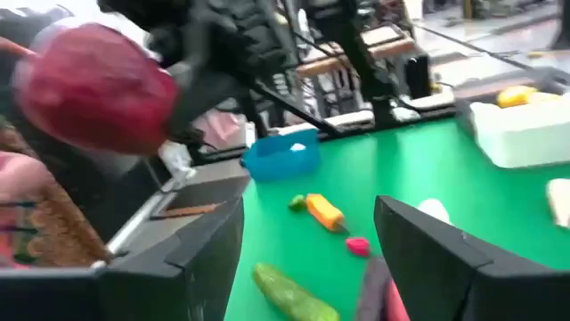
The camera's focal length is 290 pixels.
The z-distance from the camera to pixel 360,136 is 79.1 centimeters.
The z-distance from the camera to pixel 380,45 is 200.9 centimeters.
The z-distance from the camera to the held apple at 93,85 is 14.9 centimeters.
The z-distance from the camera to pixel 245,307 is 42.3 centimeters.
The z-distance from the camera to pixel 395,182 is 56.9 centimeters.
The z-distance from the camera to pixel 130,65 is 15.8 centimeters.
